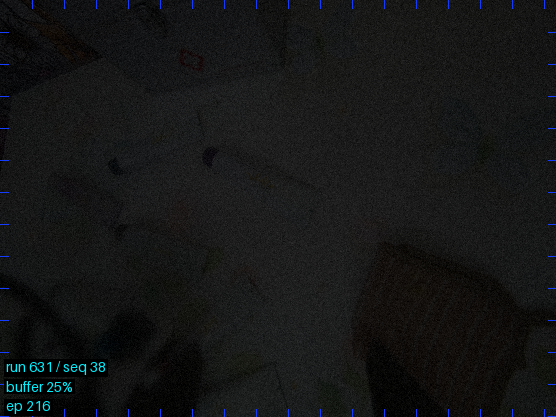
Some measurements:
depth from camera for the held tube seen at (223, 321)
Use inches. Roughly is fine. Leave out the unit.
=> 13
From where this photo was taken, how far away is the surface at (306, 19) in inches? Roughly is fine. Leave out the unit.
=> 14
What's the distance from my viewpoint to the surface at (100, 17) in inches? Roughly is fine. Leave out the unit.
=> 11
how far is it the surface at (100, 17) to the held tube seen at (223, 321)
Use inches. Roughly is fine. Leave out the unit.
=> 15
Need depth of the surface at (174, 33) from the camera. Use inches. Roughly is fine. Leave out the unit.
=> 12
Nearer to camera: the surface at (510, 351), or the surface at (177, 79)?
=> surface at (510, 351)
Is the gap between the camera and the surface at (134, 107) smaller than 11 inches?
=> no
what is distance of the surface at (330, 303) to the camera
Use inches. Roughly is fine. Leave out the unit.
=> 11
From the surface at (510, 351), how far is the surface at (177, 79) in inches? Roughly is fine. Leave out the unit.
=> 21
